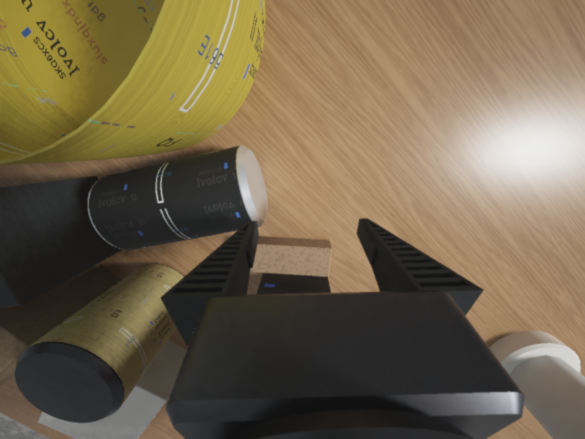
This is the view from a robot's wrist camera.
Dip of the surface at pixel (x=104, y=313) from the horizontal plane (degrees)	90°
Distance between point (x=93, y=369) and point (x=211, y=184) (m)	0.142 m
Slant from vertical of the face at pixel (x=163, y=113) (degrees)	1°
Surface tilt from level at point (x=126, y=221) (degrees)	5°
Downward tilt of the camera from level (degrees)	72°
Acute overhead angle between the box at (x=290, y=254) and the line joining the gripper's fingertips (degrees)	4°
